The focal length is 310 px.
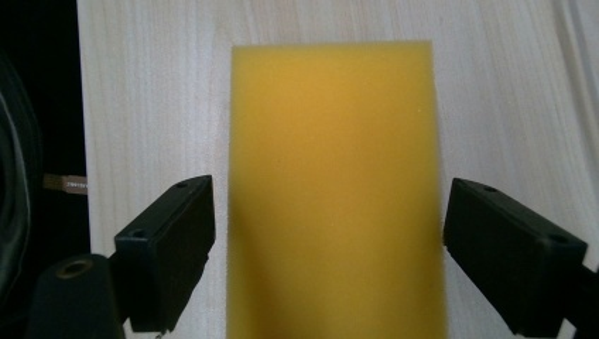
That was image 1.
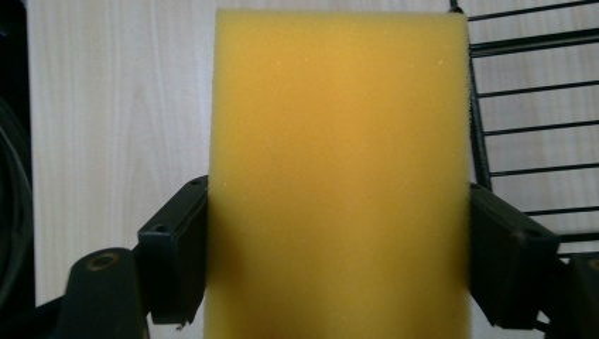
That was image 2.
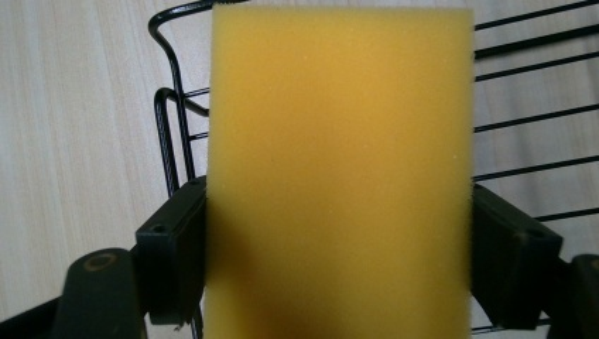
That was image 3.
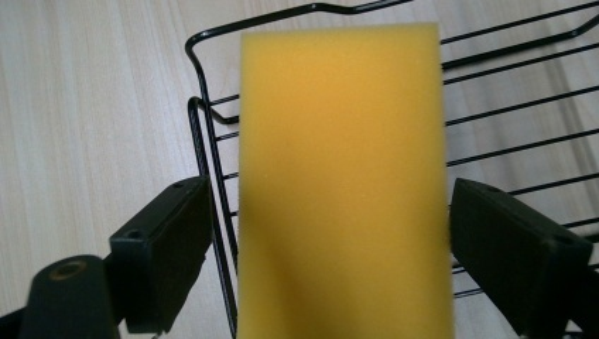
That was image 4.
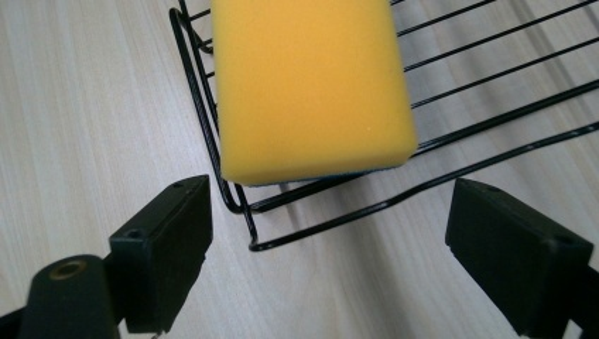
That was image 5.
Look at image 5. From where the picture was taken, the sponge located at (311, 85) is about four inches away.
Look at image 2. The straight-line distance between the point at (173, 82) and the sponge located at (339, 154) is six inches.
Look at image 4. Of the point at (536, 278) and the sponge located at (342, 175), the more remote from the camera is the sponge located at (342, 175).
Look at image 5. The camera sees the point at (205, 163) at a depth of seven inches.
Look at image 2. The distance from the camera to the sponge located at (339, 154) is three inches.
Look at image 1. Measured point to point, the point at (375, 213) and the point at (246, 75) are two inches apart.
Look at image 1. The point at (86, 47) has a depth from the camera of six inches.
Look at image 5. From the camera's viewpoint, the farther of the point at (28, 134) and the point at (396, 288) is the point at (28, 134).
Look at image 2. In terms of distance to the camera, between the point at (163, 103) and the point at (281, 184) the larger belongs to the point at (163, 103).
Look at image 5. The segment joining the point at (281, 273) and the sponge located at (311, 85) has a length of four inches.
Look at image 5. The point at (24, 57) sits eight inches from the camera.
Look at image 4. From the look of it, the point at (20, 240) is seven inches from the camera.
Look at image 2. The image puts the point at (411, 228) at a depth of three inches.
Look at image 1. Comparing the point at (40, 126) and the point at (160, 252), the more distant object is the point at (40, 126).
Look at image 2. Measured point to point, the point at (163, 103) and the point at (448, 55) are six inches apart.
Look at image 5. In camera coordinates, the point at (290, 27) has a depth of five inches.
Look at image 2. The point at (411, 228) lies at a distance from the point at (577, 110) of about six inches.
